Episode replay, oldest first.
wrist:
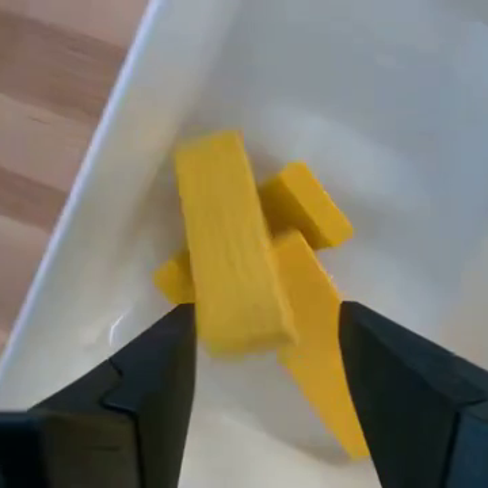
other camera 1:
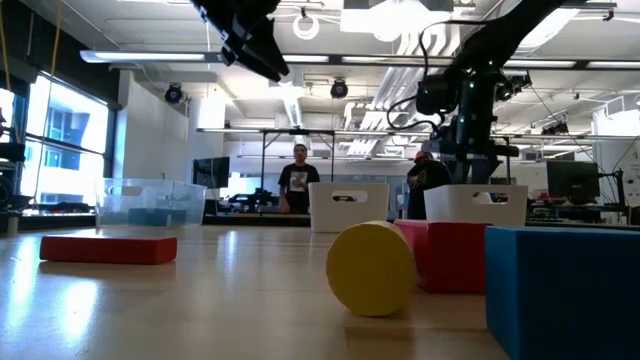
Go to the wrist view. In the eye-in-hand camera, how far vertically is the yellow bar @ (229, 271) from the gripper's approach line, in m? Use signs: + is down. -0.007
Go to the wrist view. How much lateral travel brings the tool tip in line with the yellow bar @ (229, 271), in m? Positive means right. -0.011
